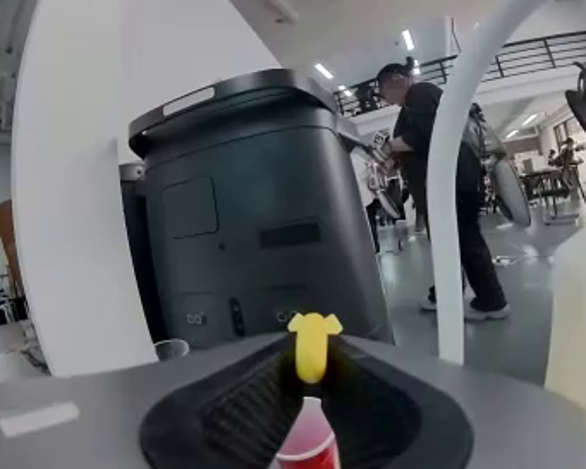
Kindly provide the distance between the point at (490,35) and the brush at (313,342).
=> About 0.14 m
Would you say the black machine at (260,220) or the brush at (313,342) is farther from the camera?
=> The black machine
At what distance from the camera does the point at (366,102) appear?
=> About 4.91 m
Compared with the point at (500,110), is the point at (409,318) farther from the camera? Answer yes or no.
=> No
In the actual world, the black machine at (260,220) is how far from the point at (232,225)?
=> About 0.06 m
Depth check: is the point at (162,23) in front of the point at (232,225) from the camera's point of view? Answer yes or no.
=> No
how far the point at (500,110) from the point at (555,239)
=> About 3.59 m
